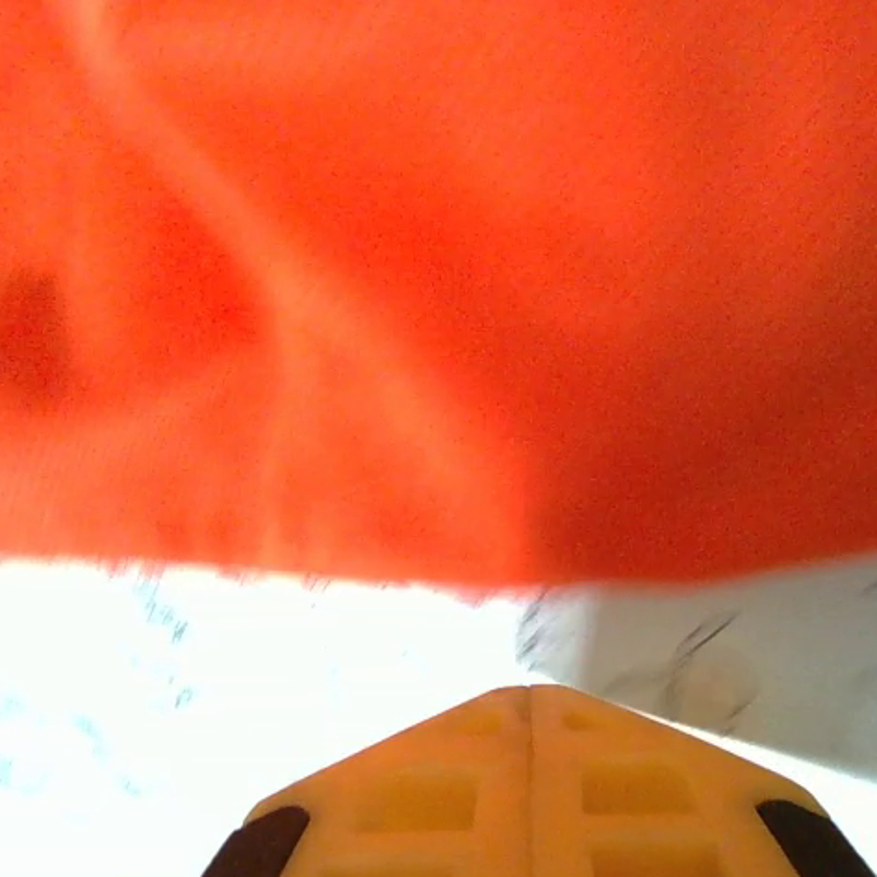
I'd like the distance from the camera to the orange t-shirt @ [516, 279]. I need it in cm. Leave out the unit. 8.8
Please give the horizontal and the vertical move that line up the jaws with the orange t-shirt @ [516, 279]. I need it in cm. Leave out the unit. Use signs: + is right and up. -0.2, 5.3
